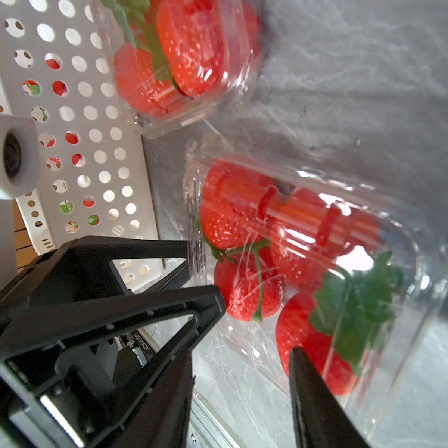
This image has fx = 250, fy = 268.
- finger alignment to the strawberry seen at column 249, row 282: Right by 3 millimeters, up by 8 millimeters
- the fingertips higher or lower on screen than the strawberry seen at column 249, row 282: Lower
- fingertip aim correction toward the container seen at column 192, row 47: Left by 19 millimeters, up by 99 millimeters
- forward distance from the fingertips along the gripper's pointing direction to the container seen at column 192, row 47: 47 millimeters
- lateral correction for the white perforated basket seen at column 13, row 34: Left
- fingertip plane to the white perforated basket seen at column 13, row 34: 113 millimeters
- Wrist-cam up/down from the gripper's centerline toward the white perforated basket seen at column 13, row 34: Up
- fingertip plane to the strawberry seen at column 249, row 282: 34 millimeters
